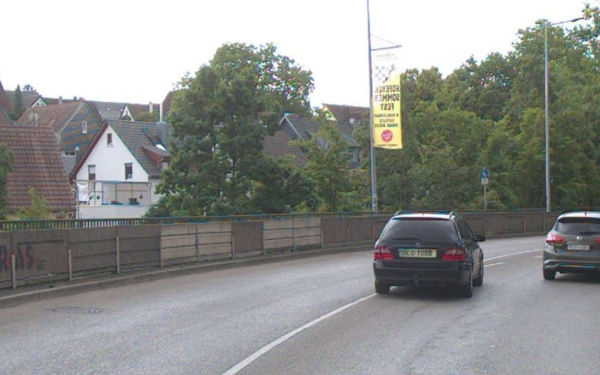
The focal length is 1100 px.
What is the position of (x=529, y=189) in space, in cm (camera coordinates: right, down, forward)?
(1412, 14, 6724)

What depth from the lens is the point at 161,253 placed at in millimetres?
24145

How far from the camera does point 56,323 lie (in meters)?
15.0

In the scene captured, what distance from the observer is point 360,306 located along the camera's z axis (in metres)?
17.7

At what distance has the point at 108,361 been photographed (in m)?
11.5

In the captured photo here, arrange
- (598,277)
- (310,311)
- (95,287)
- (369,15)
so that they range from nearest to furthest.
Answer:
(310,311)
(95,287)
(598,277)
(369,15)

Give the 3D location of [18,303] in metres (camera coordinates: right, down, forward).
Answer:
(-4.22, 1.66, 16.85)

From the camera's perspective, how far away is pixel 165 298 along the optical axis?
18.9 m

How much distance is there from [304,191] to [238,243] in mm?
17306

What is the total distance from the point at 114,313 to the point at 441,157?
47303 mm

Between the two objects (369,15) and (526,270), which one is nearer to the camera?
(526,270)

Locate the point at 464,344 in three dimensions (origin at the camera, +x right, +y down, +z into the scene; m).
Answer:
(2.02, 1.83, 13.42)

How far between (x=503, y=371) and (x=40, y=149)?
61.1m

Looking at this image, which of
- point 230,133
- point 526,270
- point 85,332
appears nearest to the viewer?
point 85,332

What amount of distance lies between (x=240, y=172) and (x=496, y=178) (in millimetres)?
27725

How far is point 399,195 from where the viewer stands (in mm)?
59418

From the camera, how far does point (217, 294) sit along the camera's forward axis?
20.0 meters

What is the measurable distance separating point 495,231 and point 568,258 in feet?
78.1

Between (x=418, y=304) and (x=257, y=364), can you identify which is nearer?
(x=257, y=364)

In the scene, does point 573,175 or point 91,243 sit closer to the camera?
point 91,243

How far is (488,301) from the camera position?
63.4ft

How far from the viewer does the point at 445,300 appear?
1929cm

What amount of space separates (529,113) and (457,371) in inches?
2275
